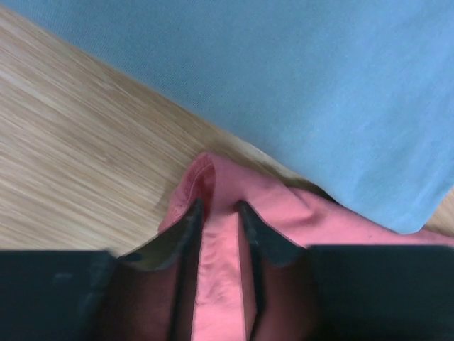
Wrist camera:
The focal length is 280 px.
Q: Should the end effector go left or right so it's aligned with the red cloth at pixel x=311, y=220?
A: right
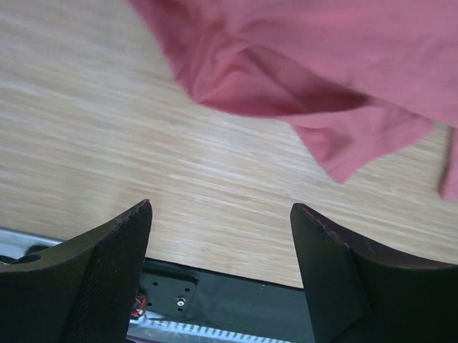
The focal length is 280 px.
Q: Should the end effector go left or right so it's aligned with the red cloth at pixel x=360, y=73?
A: right
